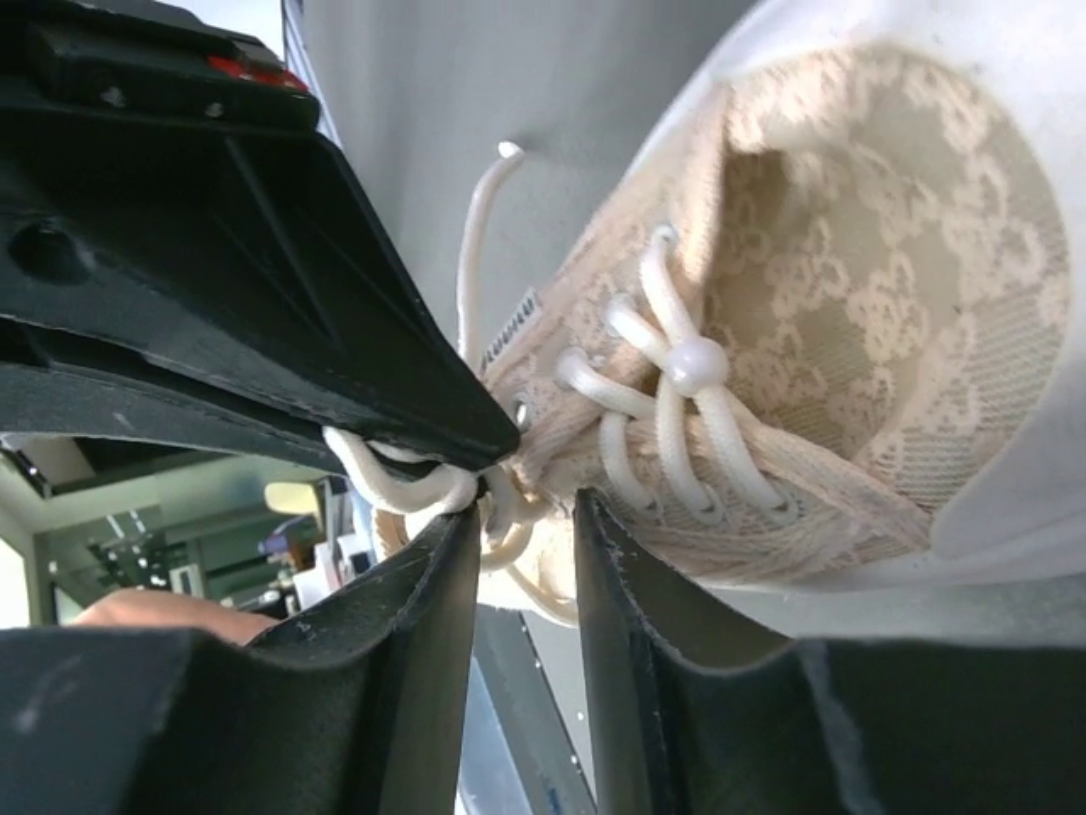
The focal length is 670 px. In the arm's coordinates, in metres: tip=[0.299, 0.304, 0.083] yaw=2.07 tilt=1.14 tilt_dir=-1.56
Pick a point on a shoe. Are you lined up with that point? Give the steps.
Shoe: at (805, 347)
Going straight down, the gripper lands at: (526, 503)
Gap right in the picture ≈ 0.041 m
Gap up in the picture ≈ 0.045 m
Picture right, in the arm's axes = (cos(yaw), sin(yaw)) = (cos(2.07), sin(2.07)) = (-0.479, 0.878)
Picture up, in the arm's axes = (-sin(yaw), cos(yaw)) = (-0.878, -0.479)
Move = gap right × picture right + gap up × picture up = 0.041 × (-0.479, 0.878) + 0.045 × (-0.878, -0.479) = (-0.059, 0.014) m
Goal = tip + move = (0.299, 0.304) + (-0.059, 0.014) = (0.240, 0.318) m
Distance to move = √((-0.059)² + 0.014²) = 0.061 m
Lined up (within 0.02 m)? 0.061 ≥ 0.02, so no
